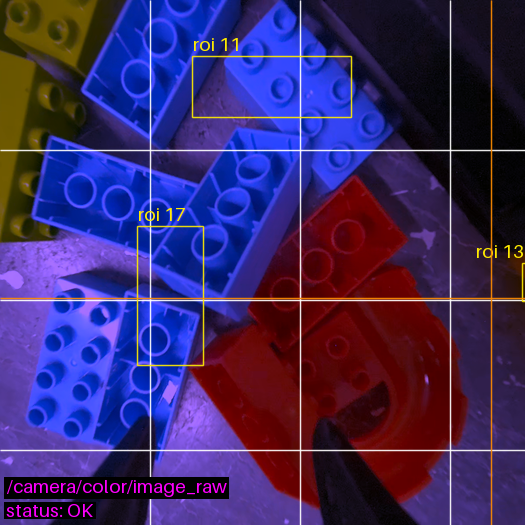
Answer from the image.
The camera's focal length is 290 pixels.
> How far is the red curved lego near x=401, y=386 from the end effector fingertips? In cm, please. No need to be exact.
Approx. 8 cm
